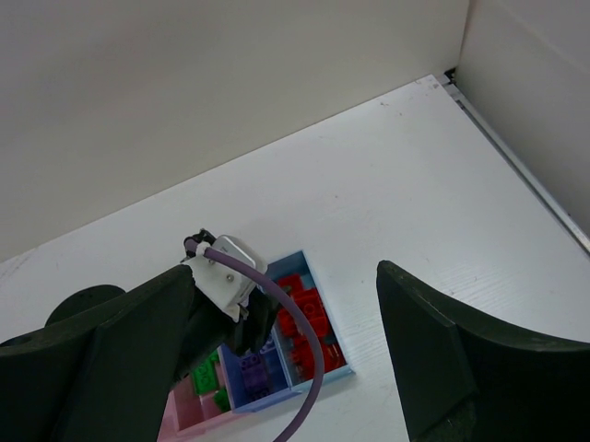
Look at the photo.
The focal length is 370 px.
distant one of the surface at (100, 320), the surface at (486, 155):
surface at (486, 155)
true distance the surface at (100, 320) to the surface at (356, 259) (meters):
0.488
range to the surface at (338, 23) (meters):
0.544
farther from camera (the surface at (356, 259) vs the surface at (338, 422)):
surface at (356, 259)
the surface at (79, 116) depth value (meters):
0.530
